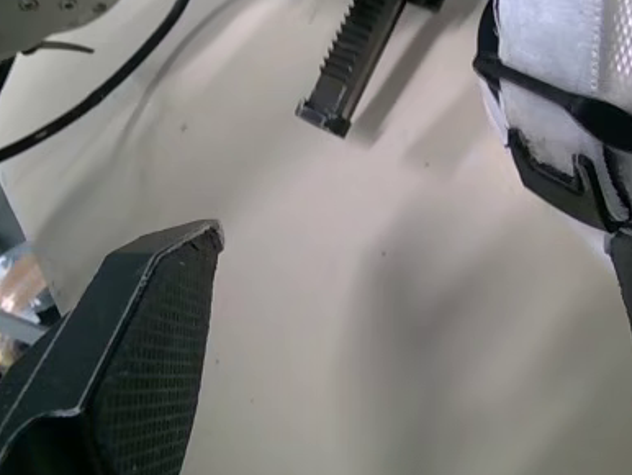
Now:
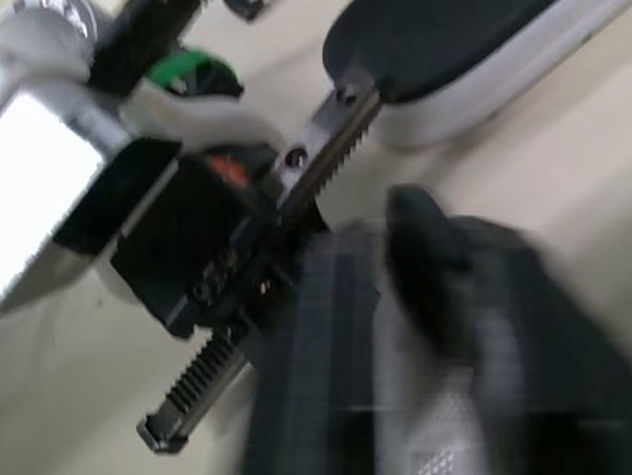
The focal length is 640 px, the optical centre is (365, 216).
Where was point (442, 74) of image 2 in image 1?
out of view
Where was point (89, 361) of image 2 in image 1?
[197, 163]
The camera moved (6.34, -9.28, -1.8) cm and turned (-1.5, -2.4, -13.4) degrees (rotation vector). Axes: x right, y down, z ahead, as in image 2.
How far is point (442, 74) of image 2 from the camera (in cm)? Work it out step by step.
In image 1: out of view, so can't triangulate
Estimated depth ≈ 20.9 cm
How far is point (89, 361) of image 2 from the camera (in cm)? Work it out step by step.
In image 1: (197, 163)
Lens distortion: small
With the camera's turn undone = (197, 163) rotated by (1.5, 2.4, 13.4) degrees = (243, 113)
Shift in y = 113 − 361 = -248 px
Pixels from centre = 113 − 216 = -103 px
Depth = (focal length × move down − pixels from centre × move ahead) / shift = (640 × (-9.28) − (-103) × (-1.8)) / (-248) = (-5939.2 − 185.4) / (-248) = -6124.6 / (-248) = 24.7 cm
